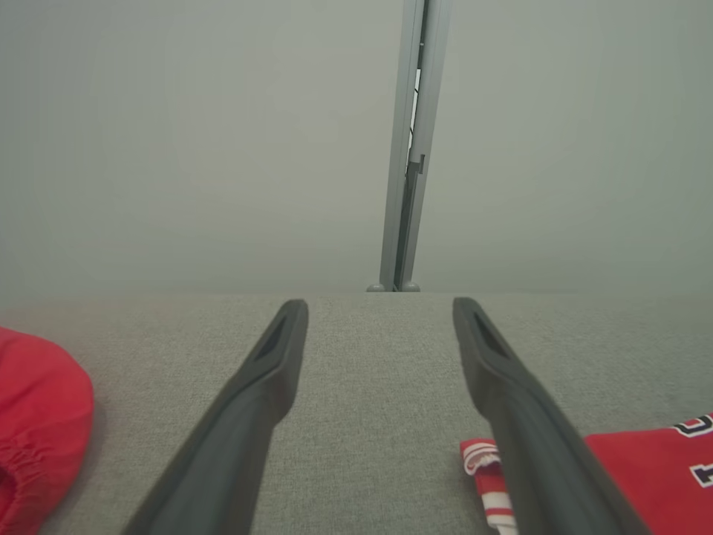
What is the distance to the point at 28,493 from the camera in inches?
6.67

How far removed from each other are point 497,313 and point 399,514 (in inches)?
10.75

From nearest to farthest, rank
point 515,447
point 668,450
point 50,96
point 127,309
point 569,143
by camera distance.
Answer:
1. point 515,447
2. point 668,450
3. point 127,309
4. point 50,96
5. point 569,143

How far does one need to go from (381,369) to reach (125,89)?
592 millimetres

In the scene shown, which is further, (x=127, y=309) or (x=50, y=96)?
(x=50, y=96)

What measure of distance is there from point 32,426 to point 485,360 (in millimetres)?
247

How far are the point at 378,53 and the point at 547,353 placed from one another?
1.687ft

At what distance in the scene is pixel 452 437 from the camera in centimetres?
23.9

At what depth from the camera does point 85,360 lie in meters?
0.31

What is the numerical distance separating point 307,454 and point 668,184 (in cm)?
87.4

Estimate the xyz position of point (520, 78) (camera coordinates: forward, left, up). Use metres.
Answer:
(0.617, -0.283, 0.327)

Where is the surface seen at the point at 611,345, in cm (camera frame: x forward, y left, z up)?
(35.1, -26.4, -8.0)

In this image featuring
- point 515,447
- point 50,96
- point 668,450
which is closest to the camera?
point 515,447

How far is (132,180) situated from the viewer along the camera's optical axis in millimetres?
644

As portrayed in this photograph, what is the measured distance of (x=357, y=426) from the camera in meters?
0.24

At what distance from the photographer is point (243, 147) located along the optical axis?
63.2 cm

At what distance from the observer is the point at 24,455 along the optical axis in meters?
0.18

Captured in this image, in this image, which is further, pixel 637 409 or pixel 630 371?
pixel 630 371

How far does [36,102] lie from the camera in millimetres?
587

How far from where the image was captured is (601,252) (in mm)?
755

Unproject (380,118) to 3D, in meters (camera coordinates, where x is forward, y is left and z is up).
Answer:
(0.626, -0.042, 0.251)

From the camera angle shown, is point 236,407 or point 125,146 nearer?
point 236,407

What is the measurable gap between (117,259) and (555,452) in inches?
31.24
